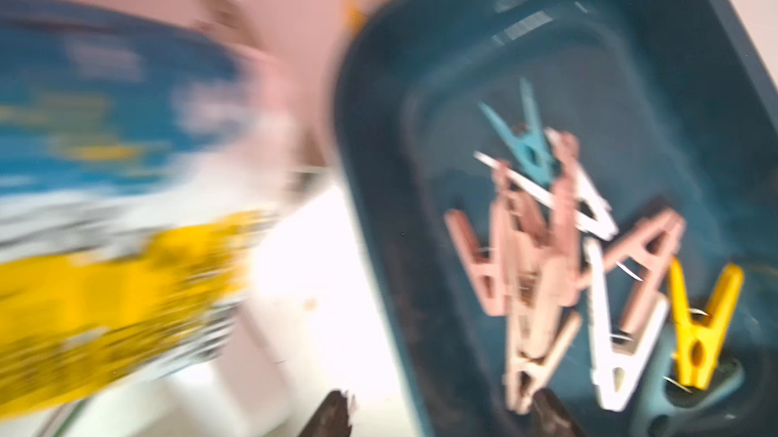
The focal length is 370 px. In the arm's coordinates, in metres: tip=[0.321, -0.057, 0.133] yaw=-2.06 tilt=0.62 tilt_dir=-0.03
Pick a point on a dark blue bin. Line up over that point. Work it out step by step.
Dark blue bin: pixel (585, 3)
Where the gripper would land: (500, 318)
Gap right in the image ~ 0.047 m
Gap up in the image ~ 0.160 m
Image right, in the arm's axes = (cos(yaw), sin(yaw)) = (cos(-2.06), sin(-2.06)) = (-0.470, -0.883)
Image up, in the arm's axes = (-sin(yaw), cos(yaw)) = (0.883, -0.470)
Move = gap right * image right + gap up * image up = 0.047 * (-0.470, -0.883) + 0.160 * (0.883, -0.470) = (0.119, -0.117) m
New position = tip + move = (0.321, -0.057) + (0.119, -0.117) = (0.440, -0.174) m
Distance to move = sqrt(0.119**2 + (-0.117)**2) = 0.167 m
Lined up before moving (within 0.02 m)? 0.167 >= 0.02, so no
